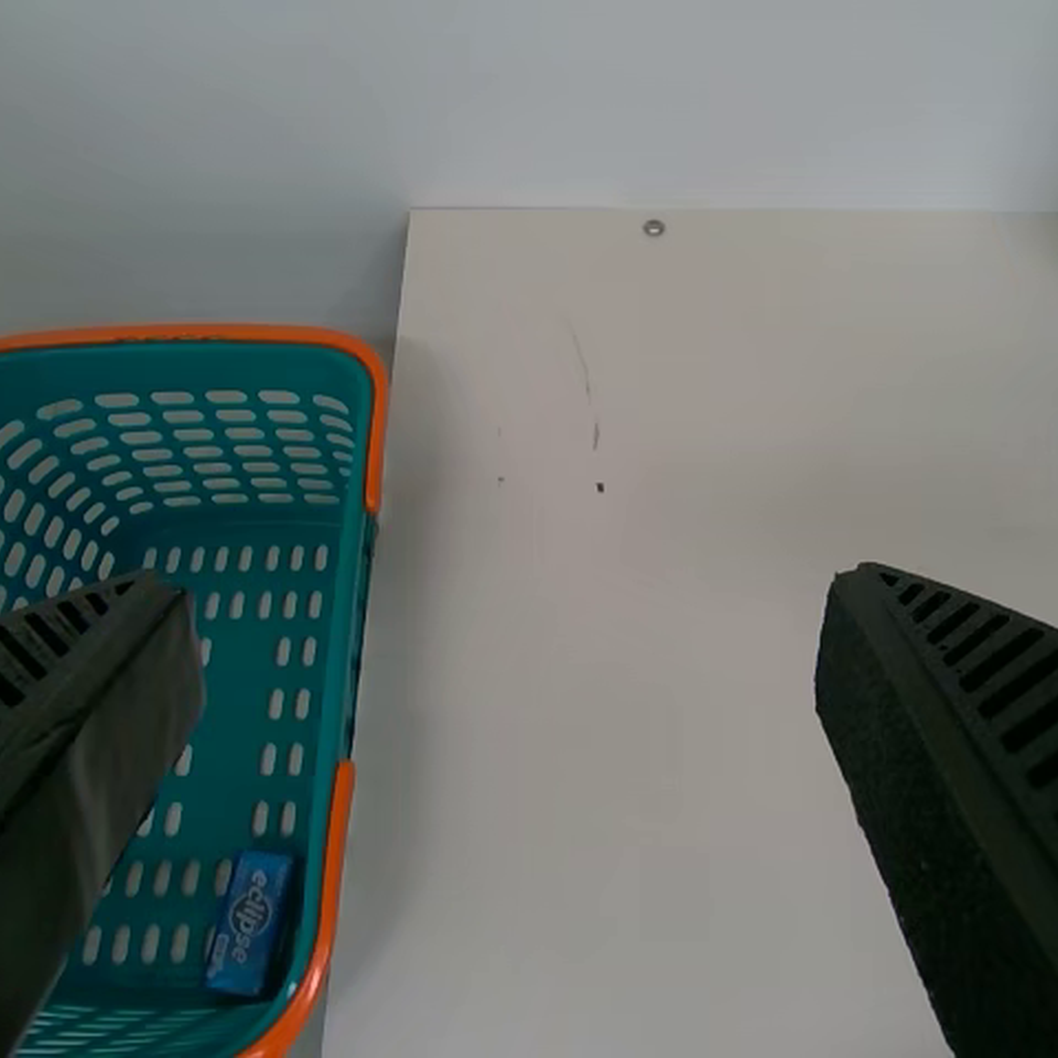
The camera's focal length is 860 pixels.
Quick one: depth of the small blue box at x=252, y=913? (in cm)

roughly 50.3 centimetres

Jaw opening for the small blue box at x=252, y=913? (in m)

roughly 0.038 metres

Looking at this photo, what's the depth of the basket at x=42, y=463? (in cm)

roughly 54.4 centimetres

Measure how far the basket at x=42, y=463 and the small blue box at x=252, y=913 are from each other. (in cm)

roughly 30.9 centimetres

